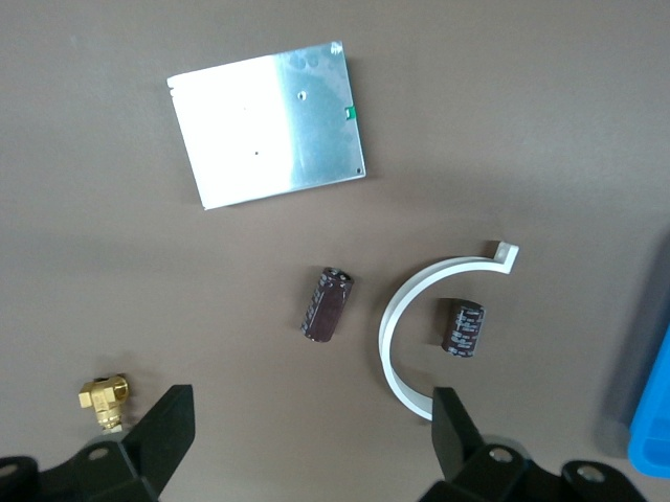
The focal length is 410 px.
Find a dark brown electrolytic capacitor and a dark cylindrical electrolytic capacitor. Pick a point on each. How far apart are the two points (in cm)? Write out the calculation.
Dark brown electrolytic capacitor: pixel (333, 288), depth ≈ 35.1 cm
Dark cylindrical electrolytic capacitor: pixel (466, 314), depth ≈ 35.7 cm
Offset across the image ≈ 12.0 cm
Depth offset = 35.7 - 35.1 = 0.6 cm
Straight-line distance = √(offset across the image² + depth offset²) = √(12.0² + 0.6²) = 12.0 cm
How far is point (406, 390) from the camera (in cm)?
39.4
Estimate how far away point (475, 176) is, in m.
0.354
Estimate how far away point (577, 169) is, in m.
0.355
